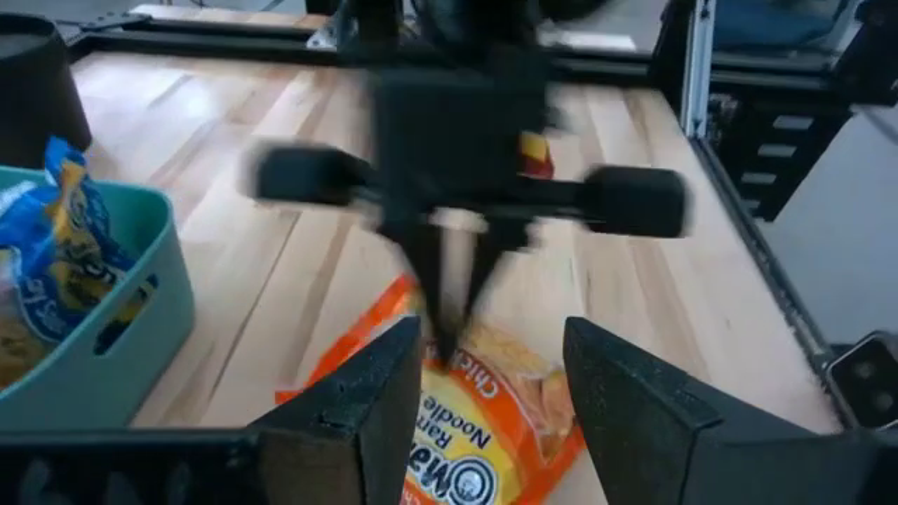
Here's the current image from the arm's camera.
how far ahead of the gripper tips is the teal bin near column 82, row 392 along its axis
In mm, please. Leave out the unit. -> 73
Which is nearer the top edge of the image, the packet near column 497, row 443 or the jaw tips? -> the jaw tips
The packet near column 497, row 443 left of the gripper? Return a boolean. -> false
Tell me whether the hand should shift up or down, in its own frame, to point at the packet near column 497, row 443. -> down
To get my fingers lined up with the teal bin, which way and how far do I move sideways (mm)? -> left by 178
